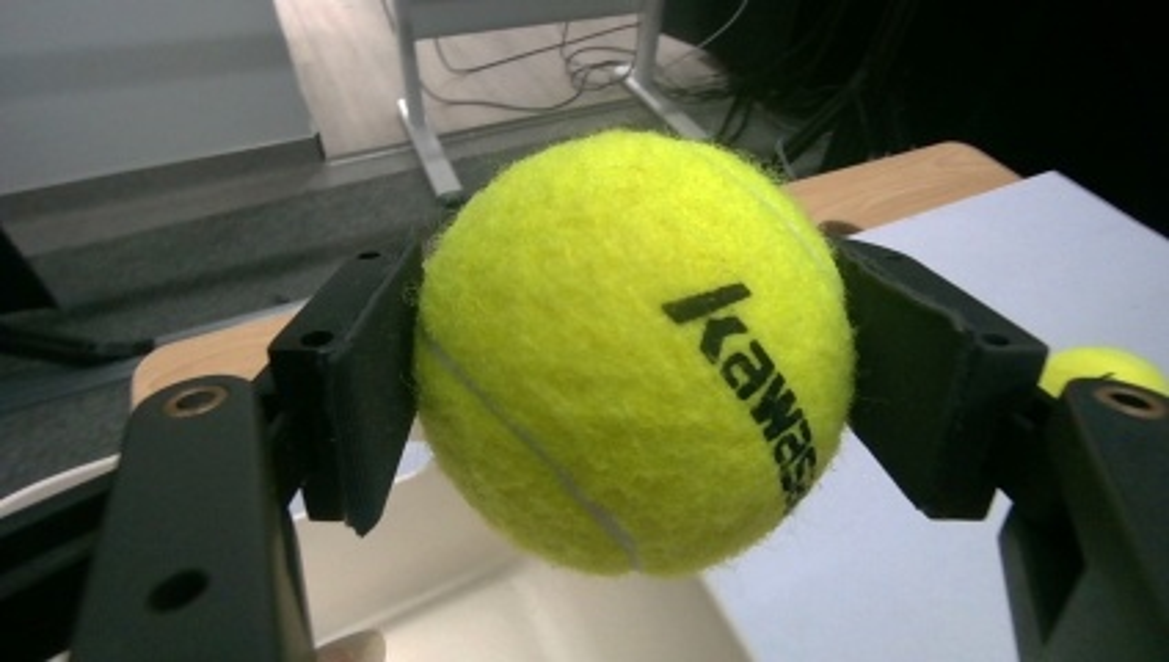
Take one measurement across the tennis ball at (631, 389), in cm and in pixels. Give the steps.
Physical span ≈ 5.4 cm
Edge pixels: (617, 571), (651, 134)
Span in the image = sqrt((651 - 617)^2 + (571 - 134)^2) = 438 px
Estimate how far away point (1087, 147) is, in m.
1.160
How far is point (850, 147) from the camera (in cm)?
153.2
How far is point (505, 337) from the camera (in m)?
0.063
